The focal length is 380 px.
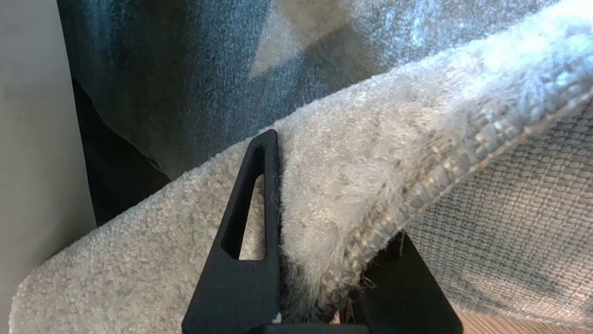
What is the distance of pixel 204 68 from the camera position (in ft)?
1.112

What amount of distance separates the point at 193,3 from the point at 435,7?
0.203m

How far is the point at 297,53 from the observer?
26.4 centimetres

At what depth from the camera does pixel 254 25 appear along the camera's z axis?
0.275 m

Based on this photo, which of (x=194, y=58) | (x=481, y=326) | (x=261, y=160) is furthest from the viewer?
(x=194, y=58)

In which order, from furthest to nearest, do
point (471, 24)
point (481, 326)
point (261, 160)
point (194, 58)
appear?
point (194, 58), point (481, 326), point (471, 24), point (261, 160)

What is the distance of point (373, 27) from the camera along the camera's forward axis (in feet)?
0.724

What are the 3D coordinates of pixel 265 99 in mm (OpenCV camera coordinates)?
(-25, -56, 305)

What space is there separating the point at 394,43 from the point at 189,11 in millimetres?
191

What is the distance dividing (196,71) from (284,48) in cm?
11.9

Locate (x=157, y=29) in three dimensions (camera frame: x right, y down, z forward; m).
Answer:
(-0.138, -0.137, 0.355)

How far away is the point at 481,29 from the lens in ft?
0.616

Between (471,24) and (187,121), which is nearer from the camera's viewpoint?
(471,24)

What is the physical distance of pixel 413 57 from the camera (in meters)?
0.216

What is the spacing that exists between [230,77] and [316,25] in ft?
0.345

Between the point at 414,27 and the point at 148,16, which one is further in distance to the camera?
the point at 148,16

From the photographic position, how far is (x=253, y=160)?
4.51 inches

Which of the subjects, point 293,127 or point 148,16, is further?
point 148,16

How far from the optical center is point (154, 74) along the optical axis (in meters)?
0.396

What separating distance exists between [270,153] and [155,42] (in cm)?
31.0

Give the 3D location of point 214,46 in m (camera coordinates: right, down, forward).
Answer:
(-0.071, -0.105, 0.316)

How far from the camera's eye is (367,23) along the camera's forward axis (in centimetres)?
22.2

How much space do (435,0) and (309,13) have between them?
8.1 cm
